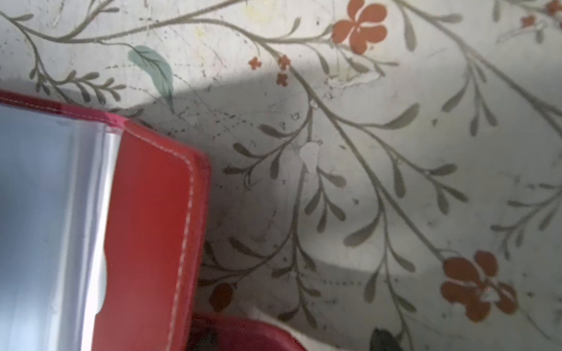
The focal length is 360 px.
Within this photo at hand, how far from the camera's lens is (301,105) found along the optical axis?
0.11 meters

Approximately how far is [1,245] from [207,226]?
80mm

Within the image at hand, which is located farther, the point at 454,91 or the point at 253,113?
the point at 253,113

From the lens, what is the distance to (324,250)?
0.11 m

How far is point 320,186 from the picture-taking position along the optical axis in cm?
11.2

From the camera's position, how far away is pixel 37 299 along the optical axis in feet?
0.44

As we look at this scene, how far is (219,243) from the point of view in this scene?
0.13 meters

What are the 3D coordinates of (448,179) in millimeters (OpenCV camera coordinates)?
(47, 1, 99)

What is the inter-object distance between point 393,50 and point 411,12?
0.036 ft

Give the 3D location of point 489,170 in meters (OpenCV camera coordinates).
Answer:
(0.056, -0.001, 0.095)

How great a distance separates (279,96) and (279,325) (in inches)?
2.73

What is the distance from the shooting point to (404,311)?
4.19 inches

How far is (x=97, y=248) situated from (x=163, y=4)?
0.270 feet

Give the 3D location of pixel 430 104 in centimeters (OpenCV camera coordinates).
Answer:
(4.2, -1.9, 9.8)

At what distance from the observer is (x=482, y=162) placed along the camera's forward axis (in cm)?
9.5

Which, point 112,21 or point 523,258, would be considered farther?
point 112,21

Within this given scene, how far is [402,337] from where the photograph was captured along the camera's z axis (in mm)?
108

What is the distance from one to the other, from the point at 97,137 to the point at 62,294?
0.05 meters

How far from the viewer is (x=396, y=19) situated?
9.9 cm

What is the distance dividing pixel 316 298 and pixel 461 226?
0.158 ft

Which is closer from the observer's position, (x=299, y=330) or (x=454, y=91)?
(x=454, y=91)
